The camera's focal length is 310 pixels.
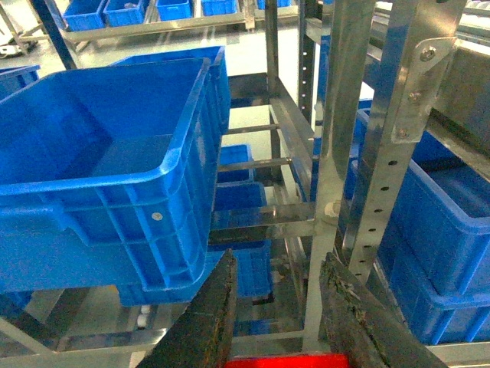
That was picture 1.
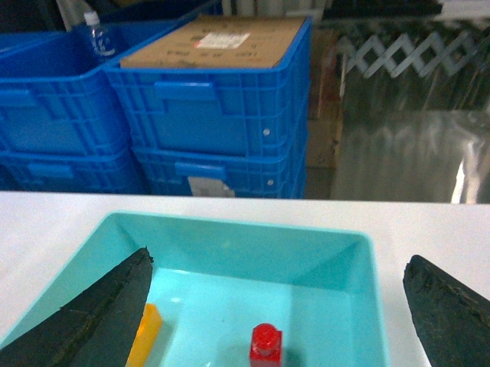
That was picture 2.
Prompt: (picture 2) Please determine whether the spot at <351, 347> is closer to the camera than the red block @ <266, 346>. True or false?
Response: false

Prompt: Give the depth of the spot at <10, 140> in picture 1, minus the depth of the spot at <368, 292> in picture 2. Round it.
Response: 21cm

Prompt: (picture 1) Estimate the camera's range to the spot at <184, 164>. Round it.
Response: around 31cm

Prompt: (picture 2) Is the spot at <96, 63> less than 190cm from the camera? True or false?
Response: true

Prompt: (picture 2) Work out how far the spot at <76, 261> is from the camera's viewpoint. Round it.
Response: around 33cm

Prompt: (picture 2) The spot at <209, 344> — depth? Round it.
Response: around 34cm

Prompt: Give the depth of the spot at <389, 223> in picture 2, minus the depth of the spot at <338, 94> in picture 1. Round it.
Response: 15cm

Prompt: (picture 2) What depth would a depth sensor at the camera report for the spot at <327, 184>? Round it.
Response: around 102cm

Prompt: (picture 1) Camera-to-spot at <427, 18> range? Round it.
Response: around 29cm

